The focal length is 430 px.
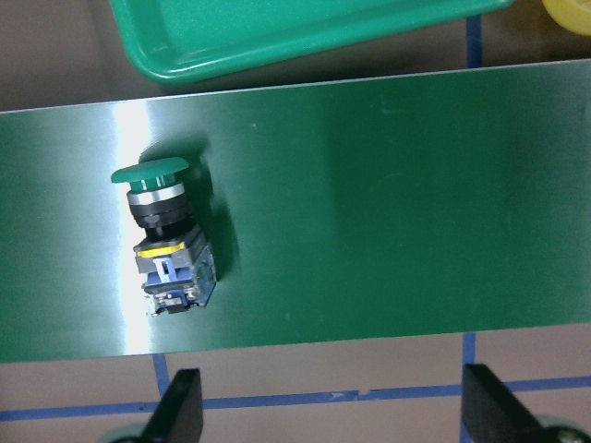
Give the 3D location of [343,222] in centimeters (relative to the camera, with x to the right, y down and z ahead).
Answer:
(2.6, 0.1, 24.2)

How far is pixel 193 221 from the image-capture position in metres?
0.23

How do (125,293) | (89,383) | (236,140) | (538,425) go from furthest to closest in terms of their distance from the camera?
(89,383)
(125,293)
(236,140)
(538,425)

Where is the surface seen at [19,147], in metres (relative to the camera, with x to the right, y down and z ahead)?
(-0.152, -0.041, 0.234)

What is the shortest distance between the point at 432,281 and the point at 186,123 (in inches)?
6.48

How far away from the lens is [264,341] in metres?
0.26

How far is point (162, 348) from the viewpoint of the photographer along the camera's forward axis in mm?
260

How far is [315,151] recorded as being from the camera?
233mm

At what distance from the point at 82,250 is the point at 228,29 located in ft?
0.54

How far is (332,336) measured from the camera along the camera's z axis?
0.26 metres

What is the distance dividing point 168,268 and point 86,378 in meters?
0.21

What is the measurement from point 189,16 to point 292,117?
0.371ft

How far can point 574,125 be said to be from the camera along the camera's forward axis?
227 mm

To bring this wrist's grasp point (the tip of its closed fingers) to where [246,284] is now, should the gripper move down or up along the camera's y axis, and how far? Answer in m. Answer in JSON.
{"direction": "up", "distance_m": 0.021}

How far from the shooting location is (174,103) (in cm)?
22.8

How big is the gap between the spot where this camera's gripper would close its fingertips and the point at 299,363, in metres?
0.19

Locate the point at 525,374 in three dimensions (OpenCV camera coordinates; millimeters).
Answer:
(184, 123, 344)

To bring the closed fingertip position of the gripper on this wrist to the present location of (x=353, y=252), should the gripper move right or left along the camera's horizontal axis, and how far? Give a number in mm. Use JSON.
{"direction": "right", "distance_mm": 20}

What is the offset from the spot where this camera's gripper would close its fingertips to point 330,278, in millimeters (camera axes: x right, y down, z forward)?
(7, -25, 89)

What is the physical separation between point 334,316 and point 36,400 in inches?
10.96

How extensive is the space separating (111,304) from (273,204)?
4.50 inches

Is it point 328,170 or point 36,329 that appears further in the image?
point 36,329

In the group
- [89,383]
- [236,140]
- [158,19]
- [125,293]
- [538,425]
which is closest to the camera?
[538,425]

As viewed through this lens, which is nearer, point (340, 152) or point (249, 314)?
point (340, 152)

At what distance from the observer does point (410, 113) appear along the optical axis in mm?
227

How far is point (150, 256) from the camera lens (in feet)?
0.69

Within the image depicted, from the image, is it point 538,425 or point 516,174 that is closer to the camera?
point 538,425
